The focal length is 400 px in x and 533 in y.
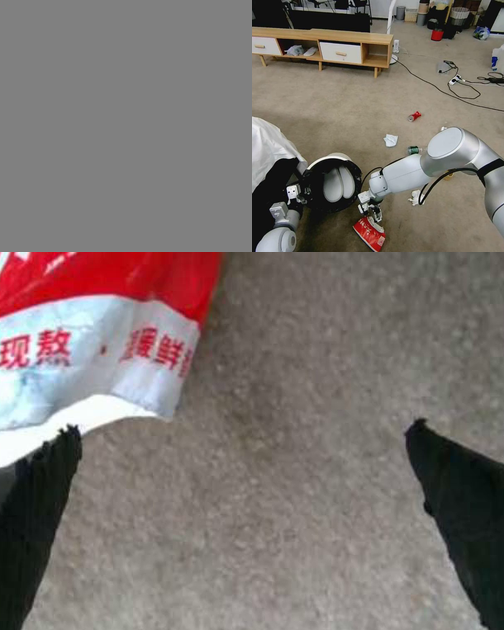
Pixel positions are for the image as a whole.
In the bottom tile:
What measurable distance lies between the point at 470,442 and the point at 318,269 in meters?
0.077

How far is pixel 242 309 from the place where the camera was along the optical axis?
0.146 m

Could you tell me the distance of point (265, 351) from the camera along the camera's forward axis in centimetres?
14.9

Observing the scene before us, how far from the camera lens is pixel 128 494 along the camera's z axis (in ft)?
0.517

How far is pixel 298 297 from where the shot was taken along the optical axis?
5.77 inches

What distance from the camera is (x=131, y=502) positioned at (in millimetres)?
158

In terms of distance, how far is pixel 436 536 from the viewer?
167 mm

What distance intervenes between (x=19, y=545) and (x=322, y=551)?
11.4 centimetres

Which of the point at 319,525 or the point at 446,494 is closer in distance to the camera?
the point at 446,494

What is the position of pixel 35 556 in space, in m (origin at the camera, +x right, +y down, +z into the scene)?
(-0.053, 0.021, 0.093)

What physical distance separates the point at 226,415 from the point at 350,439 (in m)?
0.048

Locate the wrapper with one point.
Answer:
(5, 294)

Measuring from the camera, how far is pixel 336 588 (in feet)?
0.555

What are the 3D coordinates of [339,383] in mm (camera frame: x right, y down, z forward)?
(32, -16, 153)

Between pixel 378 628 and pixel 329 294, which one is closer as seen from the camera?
pixel 329 294

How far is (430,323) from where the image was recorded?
0.151 meters

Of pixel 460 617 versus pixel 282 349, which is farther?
pixel 460 617

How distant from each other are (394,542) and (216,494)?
0.239 feet
